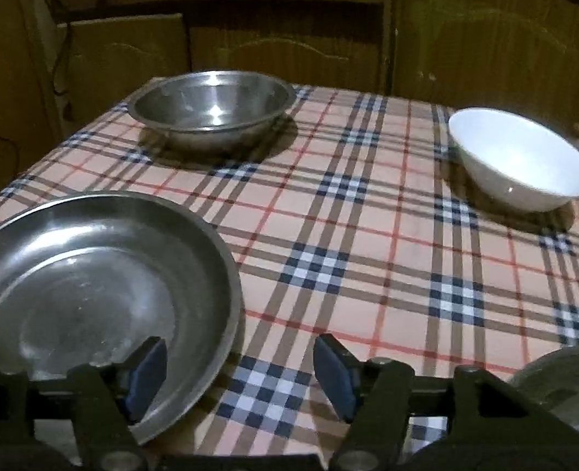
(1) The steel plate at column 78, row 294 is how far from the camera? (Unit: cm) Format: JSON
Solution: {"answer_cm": 24.6}
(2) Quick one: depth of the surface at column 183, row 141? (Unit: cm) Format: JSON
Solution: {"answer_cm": 36.3}
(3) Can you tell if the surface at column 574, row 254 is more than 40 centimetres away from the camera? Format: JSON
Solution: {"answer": false}
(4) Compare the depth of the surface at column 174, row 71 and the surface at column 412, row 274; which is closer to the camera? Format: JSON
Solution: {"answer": "surface at column 412, row 274"}
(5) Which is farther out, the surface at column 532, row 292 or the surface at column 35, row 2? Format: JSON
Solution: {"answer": "surface at column 35, row 2"}
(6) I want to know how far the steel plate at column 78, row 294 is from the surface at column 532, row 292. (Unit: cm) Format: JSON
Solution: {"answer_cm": 32.2}
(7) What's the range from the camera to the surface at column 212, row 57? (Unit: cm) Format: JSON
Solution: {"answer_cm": 72.4}
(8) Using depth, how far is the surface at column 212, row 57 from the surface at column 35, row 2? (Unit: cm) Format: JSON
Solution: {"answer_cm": 49.3}
